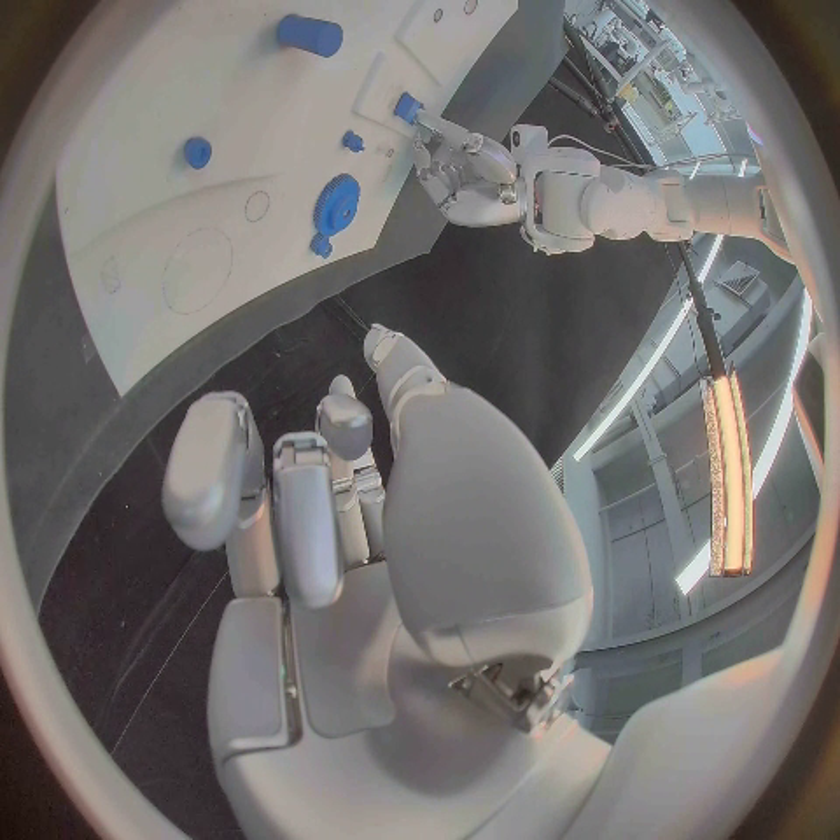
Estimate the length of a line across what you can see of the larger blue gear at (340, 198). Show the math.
Real span ≈ 5.8 cm
Edge pixels: (324, 233), (352, 176)
Apparent span = √((352 − 324)² + (233 − 176)²) = 64 px
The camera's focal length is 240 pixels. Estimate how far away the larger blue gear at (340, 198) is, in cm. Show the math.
Depth = focal length × real span ÷ apparent span = 240 × 5.8 ÷ 64 = 21.8 cm
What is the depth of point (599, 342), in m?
0.860
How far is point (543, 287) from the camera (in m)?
0.835
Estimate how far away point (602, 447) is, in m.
2.275
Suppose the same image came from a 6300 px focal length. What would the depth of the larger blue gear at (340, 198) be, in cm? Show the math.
Depth = focal length × real span ÷ apparent span = 6300 × 5.8 ÷ 64 = 570.9 cm
